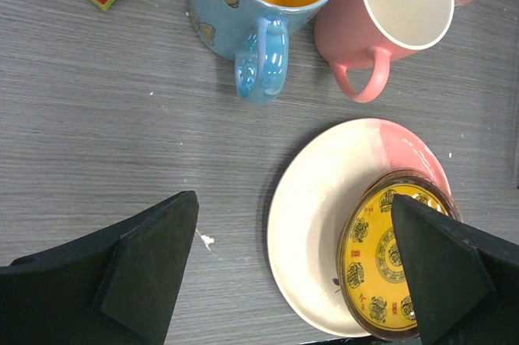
In the picture, is moving to the yellow plate at (370, 273) from the centre a move towards or away from the right edge?
Answer:
Towards
If the large plate at (368, 146) were slid sideways to the farther side edge of the photo, which edge would it reach, right or left?
Answer:
Left
Say the pink mug at (396, 13) is blown leftward. Does it drift toward the middle or the edge of the image?
Answer:
The middle
Which direction, right or left, is a sideways-moving arm going if it passes over the pink mug at (396, 13) before the blue handle at (261, 56)?
Answer:
Left
